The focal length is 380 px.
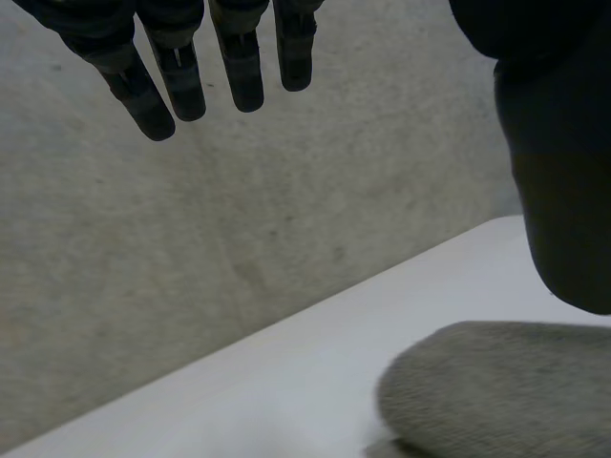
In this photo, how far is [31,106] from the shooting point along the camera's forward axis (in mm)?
524

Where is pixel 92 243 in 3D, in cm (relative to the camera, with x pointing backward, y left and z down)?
(-55.3, 31.8, 1.7)

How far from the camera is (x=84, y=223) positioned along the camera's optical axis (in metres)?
0.549

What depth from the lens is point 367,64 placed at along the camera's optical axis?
0.769m

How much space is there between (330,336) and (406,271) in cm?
25.2

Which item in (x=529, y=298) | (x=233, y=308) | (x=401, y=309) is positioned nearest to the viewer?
(x=529, y=298)

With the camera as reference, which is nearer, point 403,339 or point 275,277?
point 403,339

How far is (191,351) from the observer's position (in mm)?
608

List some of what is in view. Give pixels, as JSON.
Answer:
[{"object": "towel", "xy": [496, 391]}]

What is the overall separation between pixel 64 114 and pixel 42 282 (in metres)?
0.244

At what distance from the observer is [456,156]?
34.14 inches

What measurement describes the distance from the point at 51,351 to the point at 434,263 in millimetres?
637

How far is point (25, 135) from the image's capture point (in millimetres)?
520

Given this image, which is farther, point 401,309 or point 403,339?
point 401,309

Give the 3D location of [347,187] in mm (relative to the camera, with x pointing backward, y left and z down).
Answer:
(-742, -82, -88)

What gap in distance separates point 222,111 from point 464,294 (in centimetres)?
48.2

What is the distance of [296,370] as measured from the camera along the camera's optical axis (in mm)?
460

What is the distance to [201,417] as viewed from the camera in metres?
0.424
